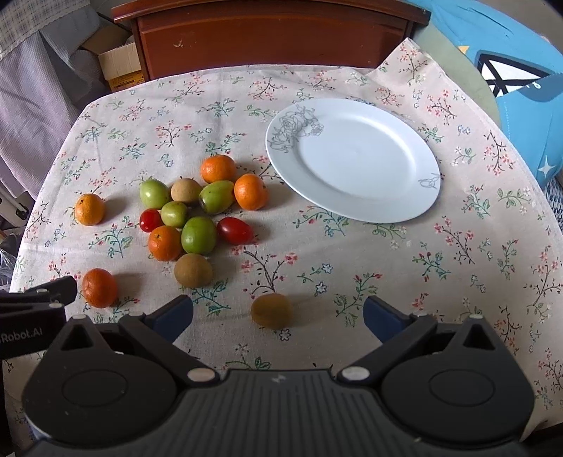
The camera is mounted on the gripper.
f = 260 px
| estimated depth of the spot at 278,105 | 0.33 m |
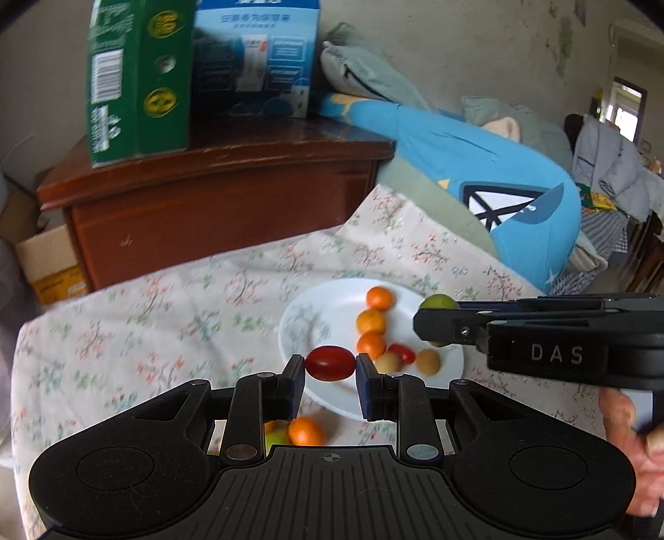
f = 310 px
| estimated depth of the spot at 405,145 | 0.43 m |
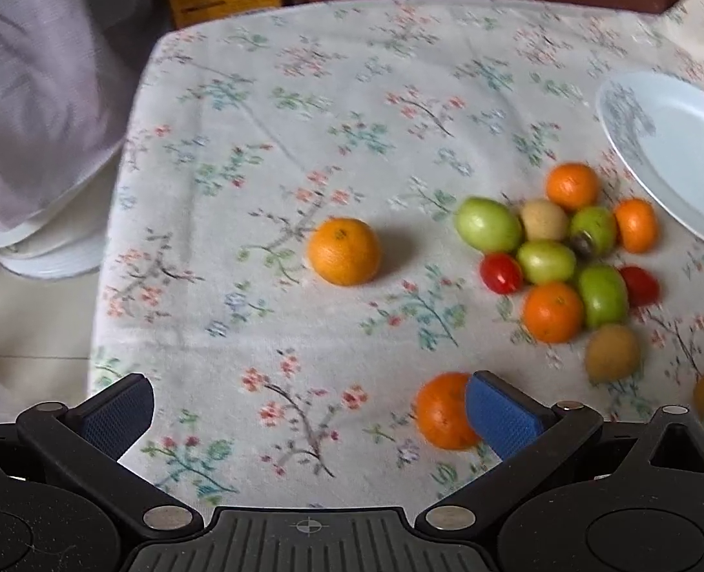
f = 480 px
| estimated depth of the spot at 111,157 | 0.51 m |
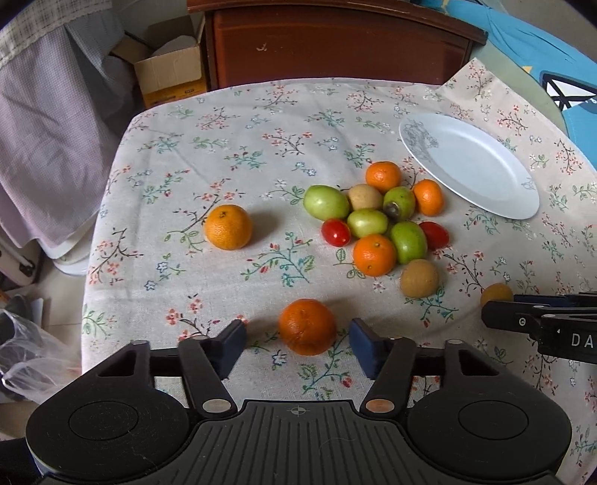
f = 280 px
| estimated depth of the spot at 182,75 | 0.39 m |
